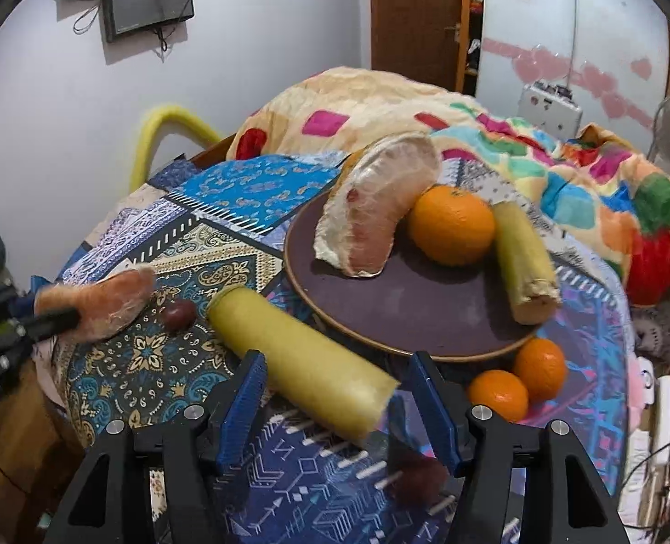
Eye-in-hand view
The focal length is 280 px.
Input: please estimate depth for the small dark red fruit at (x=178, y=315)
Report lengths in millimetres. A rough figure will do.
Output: 160
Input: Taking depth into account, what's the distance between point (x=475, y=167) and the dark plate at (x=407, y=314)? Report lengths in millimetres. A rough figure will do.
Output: 308
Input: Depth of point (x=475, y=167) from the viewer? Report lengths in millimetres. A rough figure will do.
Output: 355
